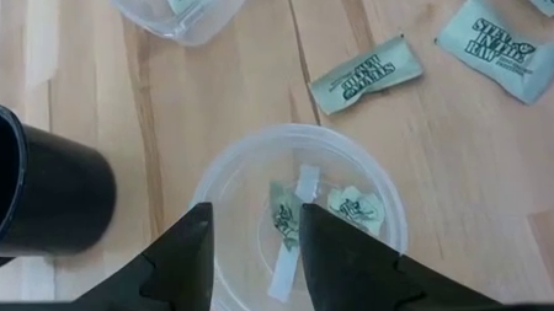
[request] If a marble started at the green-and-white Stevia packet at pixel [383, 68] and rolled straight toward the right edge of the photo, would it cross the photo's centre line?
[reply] no
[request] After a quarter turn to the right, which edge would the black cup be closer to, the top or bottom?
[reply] top
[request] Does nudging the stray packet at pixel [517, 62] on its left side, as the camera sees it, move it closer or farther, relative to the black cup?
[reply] farther
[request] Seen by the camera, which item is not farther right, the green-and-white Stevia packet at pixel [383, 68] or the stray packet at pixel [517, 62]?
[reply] the green-and-white Stevia packet
